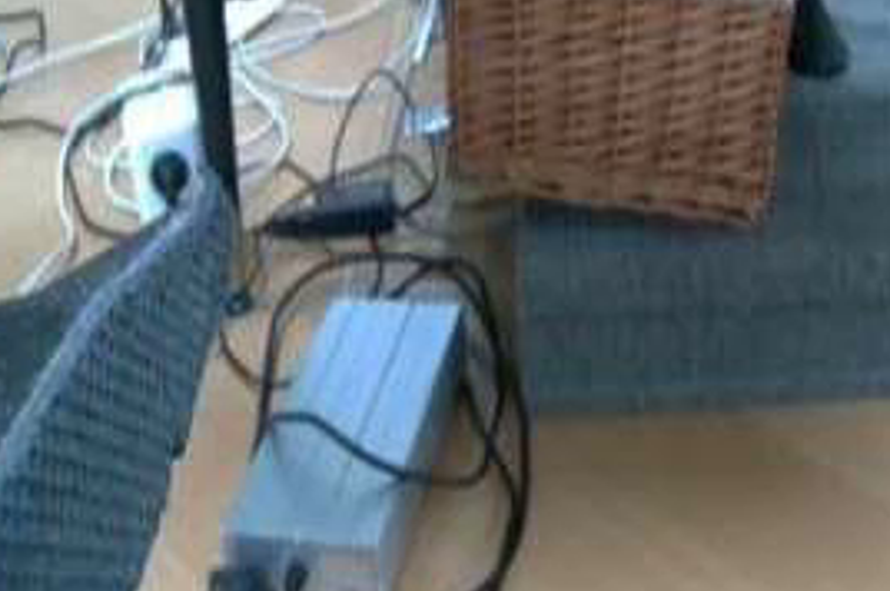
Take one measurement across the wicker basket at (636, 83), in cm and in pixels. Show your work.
Real size ~ 29.3 cm
Endpoints: (448, 60), (781, 102)
Size in the image = sqrt((781 - 448)**2 + (102 - 60)**2) = 336 px
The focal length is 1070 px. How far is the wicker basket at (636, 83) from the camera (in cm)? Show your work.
Distance from the camera = focal length * real size / size in the image = 1070 * 29.3 / 336 = 93.3 cm
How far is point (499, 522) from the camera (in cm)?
89.6
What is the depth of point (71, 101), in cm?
152.5
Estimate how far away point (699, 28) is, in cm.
91.4
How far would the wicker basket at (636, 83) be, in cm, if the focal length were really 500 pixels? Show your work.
Distance from the camera = focal length * real size / size in the image = 500 * 29.3 / 336 = 43.6 cm
